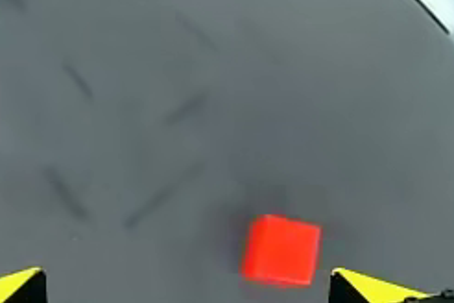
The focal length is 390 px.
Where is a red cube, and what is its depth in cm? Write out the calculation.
Location: (281, 252)
Edge pixels: (274, 285), (289, 218)
Size in pixels = √((289 − 274)² + (285 − 218)²) = 69 px
Actual size ≈ 3.4 cm
Depth = focal length × actual size / size in pixels = 390 × 3.4 / 69 = 19.2 cm
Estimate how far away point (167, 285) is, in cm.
19.6
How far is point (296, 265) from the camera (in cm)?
18.0
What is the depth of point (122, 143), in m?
0.222
